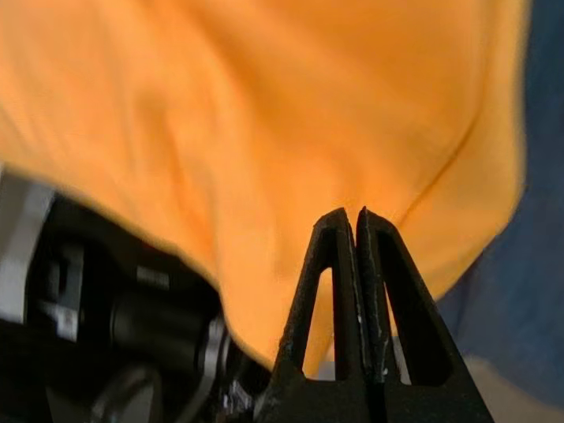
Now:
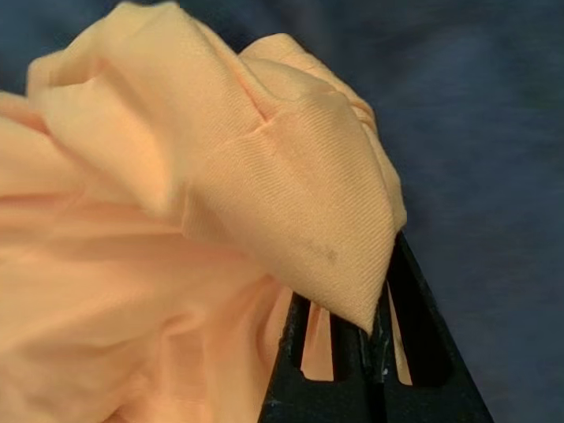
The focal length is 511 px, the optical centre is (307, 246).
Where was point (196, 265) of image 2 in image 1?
out of view
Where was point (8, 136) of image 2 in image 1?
out of view
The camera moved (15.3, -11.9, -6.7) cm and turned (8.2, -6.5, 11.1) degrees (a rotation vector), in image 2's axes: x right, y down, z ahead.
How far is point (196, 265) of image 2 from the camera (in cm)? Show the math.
Match in image 1: out of view, so can't triangulate
Depth ≈ 14.4 cm
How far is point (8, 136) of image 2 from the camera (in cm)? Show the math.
Match in image 1: out of view, so can't triangulate
Depth ≈ 15.4 cm
